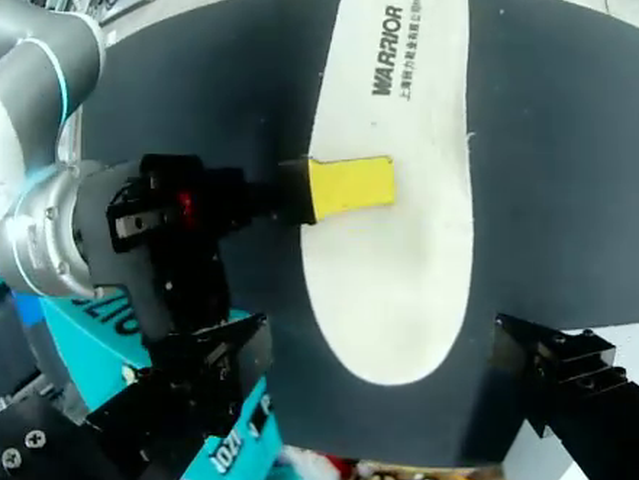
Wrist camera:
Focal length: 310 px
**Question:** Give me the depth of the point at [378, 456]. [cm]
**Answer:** 40.7 centimeters

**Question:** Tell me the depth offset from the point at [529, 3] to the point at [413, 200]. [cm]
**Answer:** -4.9 centimeters

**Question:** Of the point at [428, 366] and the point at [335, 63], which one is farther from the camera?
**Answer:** the point at [428, 366]

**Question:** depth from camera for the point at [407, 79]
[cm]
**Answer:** 12.3 centimeters

